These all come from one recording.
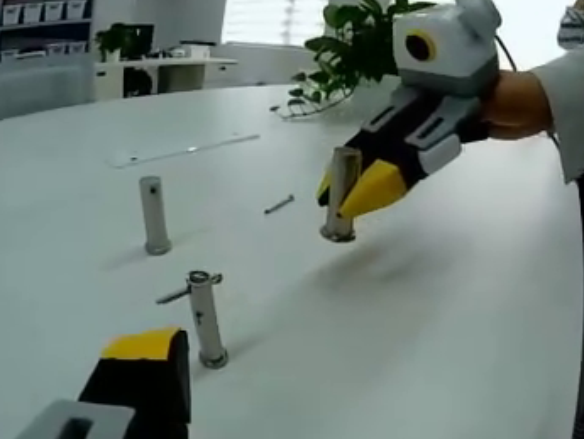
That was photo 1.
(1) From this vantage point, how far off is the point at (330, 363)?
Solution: ~20.9 centimeters
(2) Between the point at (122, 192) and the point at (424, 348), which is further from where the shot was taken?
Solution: the point at (122, 192)
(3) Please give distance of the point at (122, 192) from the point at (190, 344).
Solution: ~26.2 centimeters
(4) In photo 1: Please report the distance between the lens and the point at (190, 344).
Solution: ~21.7 centimeters
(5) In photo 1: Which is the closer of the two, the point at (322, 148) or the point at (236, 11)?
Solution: the point at (322, 148)
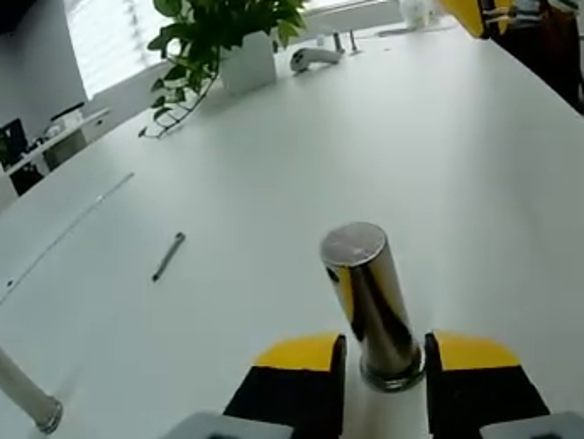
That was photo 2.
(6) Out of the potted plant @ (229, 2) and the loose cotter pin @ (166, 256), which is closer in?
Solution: the loose cotter pin
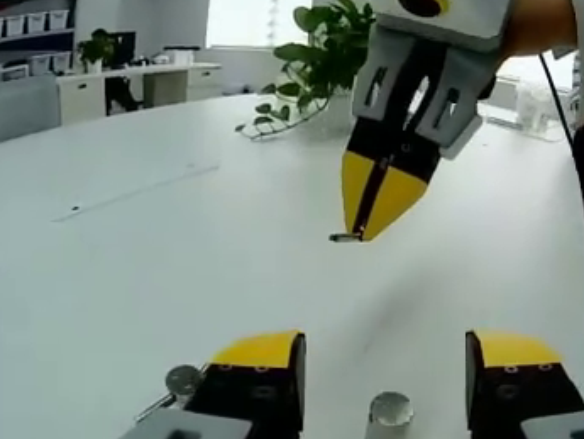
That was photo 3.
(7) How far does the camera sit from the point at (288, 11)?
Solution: ~296.7 centimeters
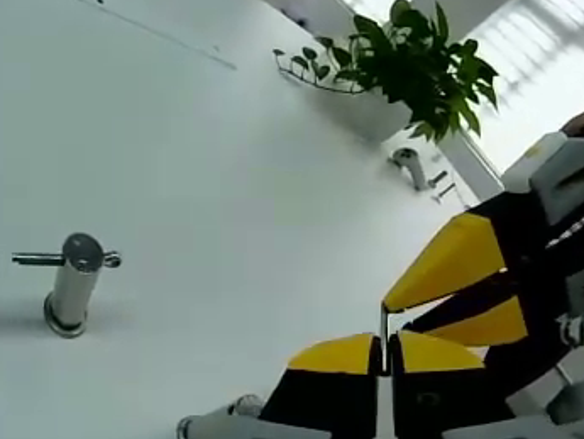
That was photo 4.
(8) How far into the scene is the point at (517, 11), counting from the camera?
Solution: ~195.6 centimeters
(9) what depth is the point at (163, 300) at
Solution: ~21.9 centimeters
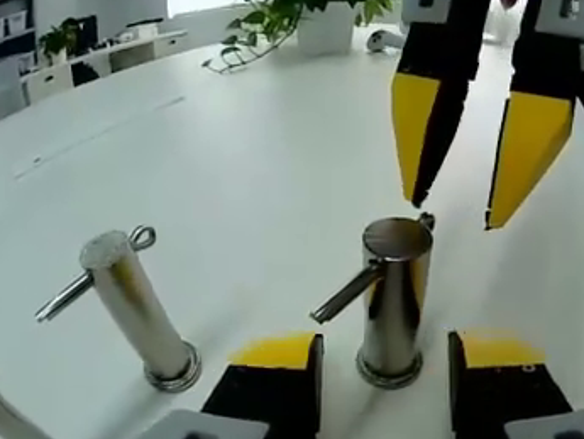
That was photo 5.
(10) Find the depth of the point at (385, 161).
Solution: ~27.9 centimeters
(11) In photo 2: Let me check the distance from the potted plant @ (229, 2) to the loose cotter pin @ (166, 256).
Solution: ~61.4 centimeters
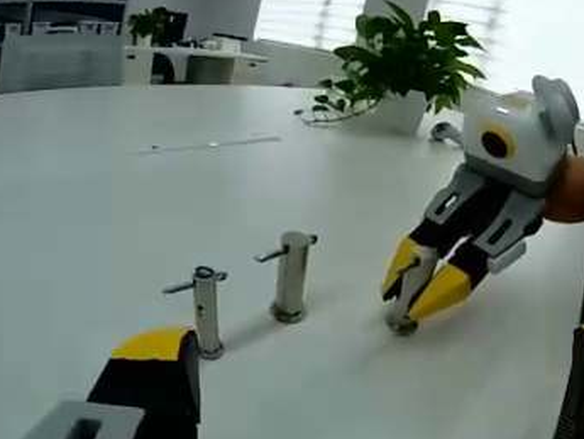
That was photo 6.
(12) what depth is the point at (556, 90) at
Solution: ~18.1 centimeters
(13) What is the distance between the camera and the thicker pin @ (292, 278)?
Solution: ~24.1 centimeters
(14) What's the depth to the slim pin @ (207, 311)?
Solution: ~19.8 centimeters
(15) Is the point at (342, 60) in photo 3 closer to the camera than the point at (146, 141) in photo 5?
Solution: nope
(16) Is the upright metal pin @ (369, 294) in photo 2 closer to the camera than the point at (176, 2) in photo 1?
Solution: yep
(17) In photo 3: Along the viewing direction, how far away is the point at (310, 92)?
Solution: ~77.4 centimeters
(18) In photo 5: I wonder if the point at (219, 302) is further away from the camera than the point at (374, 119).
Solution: nope
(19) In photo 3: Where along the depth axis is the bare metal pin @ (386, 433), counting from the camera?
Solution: ~13.5 centimeters
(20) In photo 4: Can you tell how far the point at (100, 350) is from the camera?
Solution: ~16.8 centimeters
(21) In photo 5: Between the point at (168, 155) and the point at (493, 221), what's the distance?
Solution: ~30.3 centimeters
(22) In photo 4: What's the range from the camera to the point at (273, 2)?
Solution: ~288.2 centimeters
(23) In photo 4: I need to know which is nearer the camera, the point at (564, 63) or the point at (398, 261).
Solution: the point at (398, 261)
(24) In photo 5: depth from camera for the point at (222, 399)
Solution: ~7.9 centimeters
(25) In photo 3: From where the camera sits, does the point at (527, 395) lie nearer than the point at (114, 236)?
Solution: yep
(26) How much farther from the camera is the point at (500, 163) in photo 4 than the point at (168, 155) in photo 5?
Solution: 173.4 centimeters
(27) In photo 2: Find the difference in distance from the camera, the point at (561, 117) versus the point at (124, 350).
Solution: ~5.8 centimeters
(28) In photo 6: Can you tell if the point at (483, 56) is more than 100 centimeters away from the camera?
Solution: yep
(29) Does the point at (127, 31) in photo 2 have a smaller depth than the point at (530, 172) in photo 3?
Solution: nope
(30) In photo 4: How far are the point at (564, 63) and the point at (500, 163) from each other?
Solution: ~89.7 centimeters
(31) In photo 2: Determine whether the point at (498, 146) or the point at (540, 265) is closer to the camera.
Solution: the point at (540, 265)
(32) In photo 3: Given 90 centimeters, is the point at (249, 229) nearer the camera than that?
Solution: yep
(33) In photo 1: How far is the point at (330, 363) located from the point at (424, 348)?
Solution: ~6.4 centimeters
